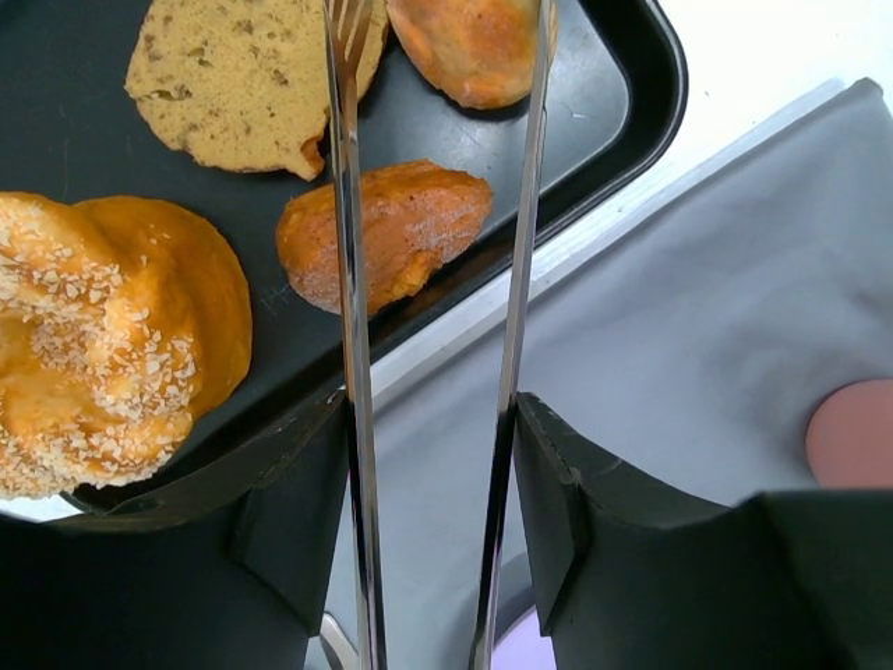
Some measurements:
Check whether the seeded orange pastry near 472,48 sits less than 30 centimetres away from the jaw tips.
yes
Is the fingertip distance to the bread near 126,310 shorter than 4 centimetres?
no
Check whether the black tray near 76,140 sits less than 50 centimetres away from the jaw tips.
yes
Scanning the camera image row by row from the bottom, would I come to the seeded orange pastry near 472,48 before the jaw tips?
no
